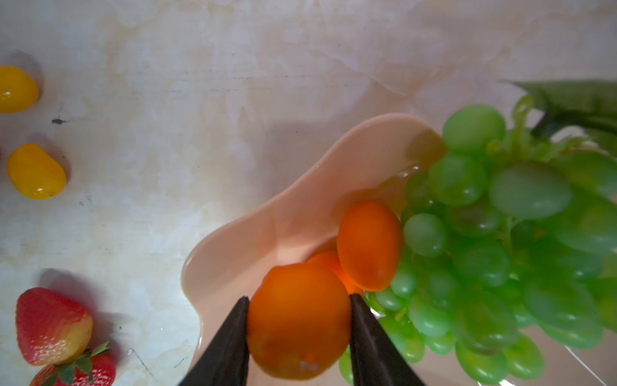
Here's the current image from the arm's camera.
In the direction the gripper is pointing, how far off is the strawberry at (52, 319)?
~3.6 cm.
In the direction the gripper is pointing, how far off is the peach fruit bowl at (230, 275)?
~2.6 cm.
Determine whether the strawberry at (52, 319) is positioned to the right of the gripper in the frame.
No.
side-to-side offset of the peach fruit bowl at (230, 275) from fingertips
Left by 4.1 cm.
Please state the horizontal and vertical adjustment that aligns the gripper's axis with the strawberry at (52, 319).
Left by 18.2 cm; down by 6.3 cm.
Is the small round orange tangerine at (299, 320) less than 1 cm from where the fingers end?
No.
